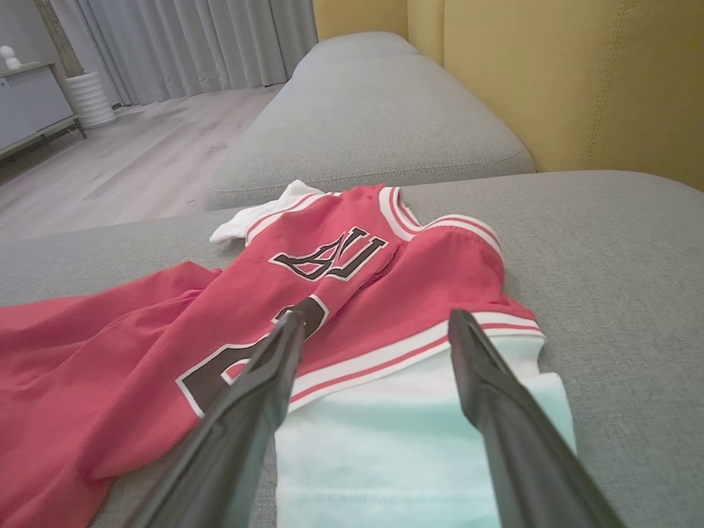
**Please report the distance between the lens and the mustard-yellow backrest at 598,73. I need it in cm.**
46.6 cm.

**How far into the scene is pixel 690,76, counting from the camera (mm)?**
427 mm.

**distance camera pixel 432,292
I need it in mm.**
226 mm.

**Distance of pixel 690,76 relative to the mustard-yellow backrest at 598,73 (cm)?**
10.6 cm.

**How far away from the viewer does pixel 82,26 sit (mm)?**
3120 mm.

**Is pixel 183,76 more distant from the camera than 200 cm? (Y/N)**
Y.

